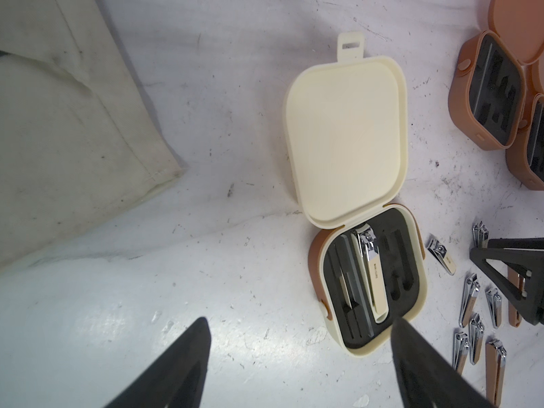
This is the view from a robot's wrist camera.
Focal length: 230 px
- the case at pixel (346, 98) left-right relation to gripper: right
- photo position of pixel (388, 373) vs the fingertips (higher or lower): lower
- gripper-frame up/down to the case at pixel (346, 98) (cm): 7.5 up
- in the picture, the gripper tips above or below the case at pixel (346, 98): below
